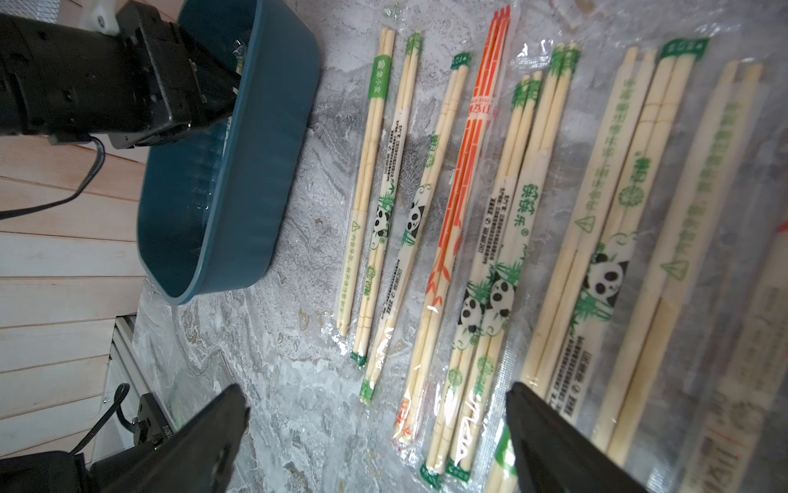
If you push the panda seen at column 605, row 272 sideways from its right side, as seen from the camera, does it move toward the gripper or away from the gripper?
Options: toward the gripper | away from the gripper
toward the gripper
Which half, bottom or top, does the panda occupy after the frame is given a three-quarter turn clockwise?
Options: top | bottom
top
